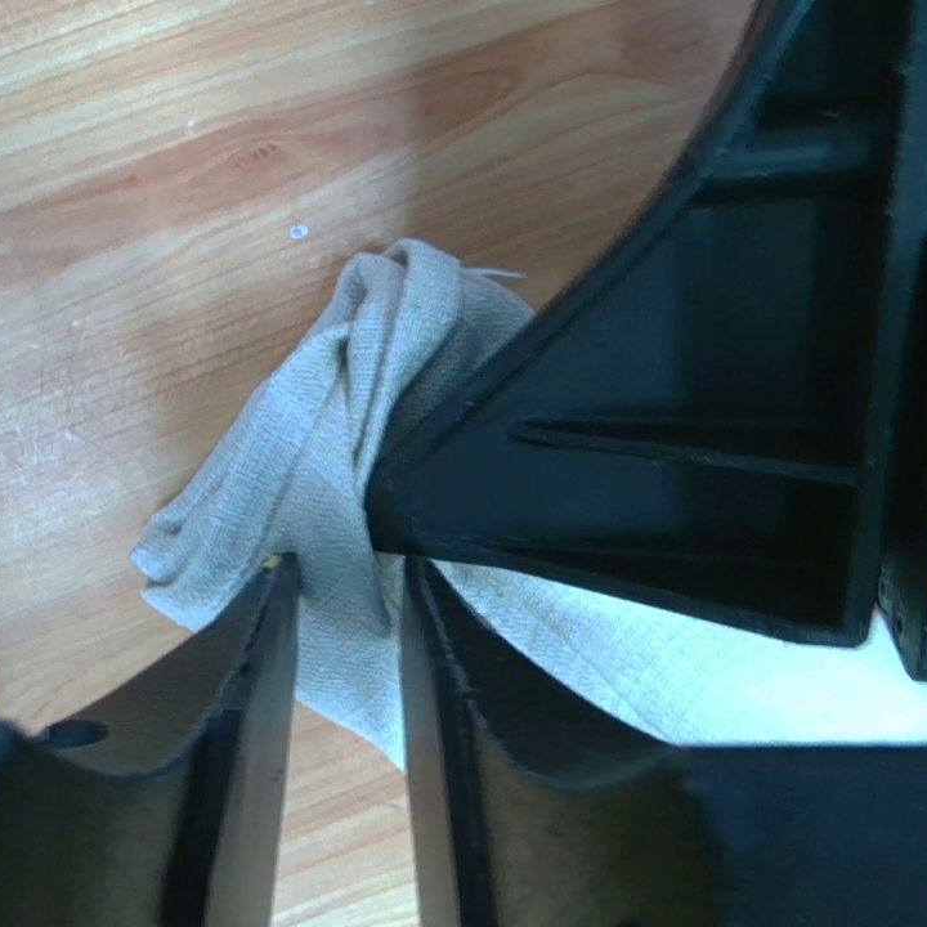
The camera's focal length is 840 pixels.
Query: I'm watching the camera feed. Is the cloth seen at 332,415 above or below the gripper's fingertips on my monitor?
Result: Above
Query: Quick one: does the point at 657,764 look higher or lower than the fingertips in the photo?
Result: Lower
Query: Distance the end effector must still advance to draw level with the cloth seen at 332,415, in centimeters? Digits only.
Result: 2.5
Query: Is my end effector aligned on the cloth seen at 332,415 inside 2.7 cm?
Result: Yes
